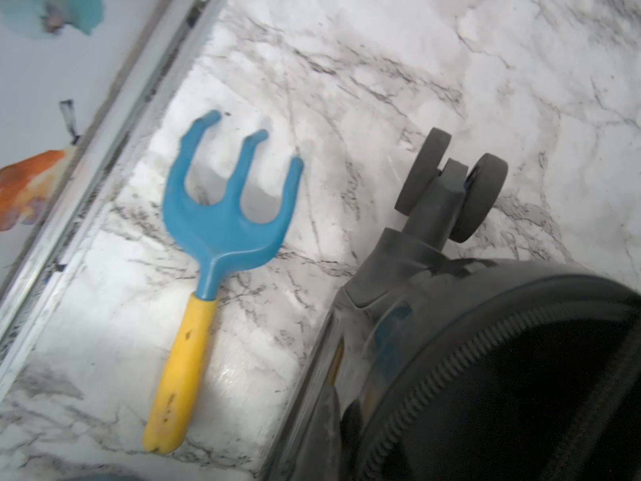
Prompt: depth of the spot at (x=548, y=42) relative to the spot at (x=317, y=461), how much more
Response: Close to 0.137 m.

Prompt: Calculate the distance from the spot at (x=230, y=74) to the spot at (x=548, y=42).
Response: approx 0.241 m

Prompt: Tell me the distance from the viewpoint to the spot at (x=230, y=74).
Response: Close to 0.180 m.

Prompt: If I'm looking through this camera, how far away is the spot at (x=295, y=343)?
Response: Close to 0.204 m.

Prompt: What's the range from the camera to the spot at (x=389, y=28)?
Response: Maybe 0.186 m.

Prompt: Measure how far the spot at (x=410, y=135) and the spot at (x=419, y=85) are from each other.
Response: About 0.033 m, straight-line.

